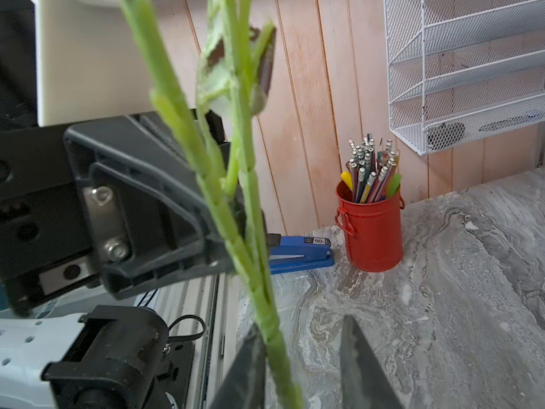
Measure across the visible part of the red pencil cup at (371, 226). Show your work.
True size ≈ 9.3 cm
Edges: (338, 225), (401, 228)
Size in the image = √((401 - 338)² + (228 - 225)²) = 63 px
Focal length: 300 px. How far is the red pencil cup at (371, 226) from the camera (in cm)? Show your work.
Distance from the camera = focal length · true size / size in the image = 300 · 9.3 / 63 = 44.3 cm
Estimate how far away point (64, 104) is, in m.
0.121
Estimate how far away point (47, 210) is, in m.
0.109
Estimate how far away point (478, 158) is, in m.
0.630
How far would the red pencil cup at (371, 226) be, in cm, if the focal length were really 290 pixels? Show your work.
Distance from the camera = focal length · true size / size in the image = 290 · 9.3 / 63 = 42.8 cm
